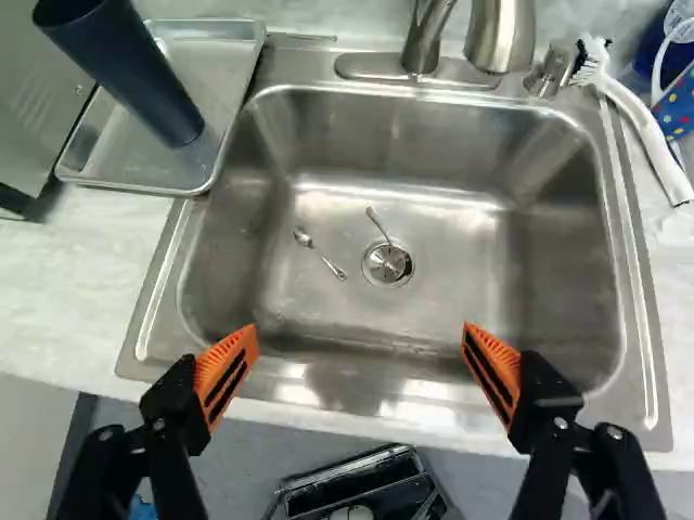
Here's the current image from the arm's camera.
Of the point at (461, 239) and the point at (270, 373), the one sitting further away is the point at (461, 239).
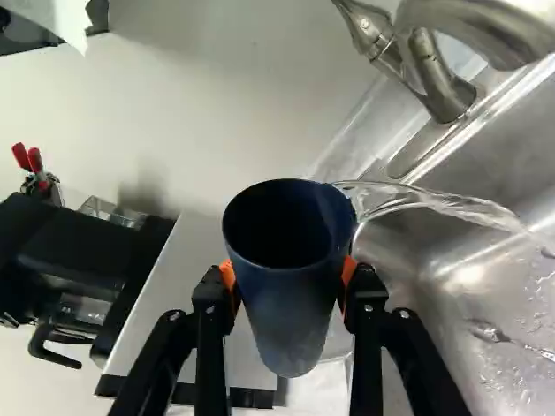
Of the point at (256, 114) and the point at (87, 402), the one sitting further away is the point at (87, 402).
